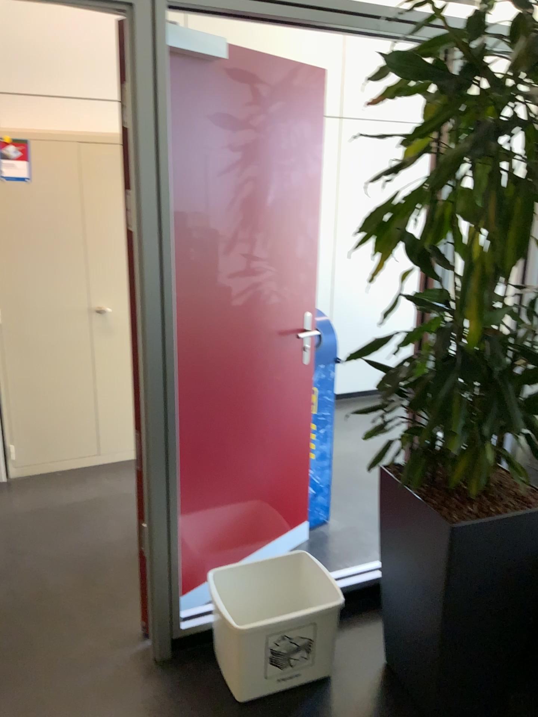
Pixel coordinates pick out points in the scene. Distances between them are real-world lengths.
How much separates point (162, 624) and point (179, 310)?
111 cm

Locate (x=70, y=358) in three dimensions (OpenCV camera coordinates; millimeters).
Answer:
(-1136, 45, 3439)

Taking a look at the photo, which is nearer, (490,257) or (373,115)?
(490,257)

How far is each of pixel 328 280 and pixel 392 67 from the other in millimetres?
3232

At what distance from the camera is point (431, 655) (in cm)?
183

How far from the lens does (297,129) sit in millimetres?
2330

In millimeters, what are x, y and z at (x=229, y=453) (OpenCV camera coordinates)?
(-151, 410, 2379)

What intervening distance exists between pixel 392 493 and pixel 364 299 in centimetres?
286

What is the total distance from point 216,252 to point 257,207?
263mm

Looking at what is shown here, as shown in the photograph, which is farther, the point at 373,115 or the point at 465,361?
the point at 373,115

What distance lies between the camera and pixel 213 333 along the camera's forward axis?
2195 mm

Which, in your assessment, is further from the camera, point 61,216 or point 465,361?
point 61,216

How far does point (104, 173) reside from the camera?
3.28m

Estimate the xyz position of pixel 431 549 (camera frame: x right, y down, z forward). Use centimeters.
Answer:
(48, 58, 176)

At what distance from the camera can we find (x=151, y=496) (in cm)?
206

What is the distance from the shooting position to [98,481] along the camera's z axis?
342 centimetres

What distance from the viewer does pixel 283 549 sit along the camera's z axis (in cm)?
269

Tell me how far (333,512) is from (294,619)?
4.21 feet

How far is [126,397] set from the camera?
3648 mm

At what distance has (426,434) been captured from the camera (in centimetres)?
167

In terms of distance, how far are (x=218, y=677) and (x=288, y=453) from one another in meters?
0.94

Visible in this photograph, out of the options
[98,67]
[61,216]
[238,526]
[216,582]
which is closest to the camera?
[216,582]

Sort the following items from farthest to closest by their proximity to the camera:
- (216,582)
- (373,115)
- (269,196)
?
(373,115) → (269,196) → (216,582)
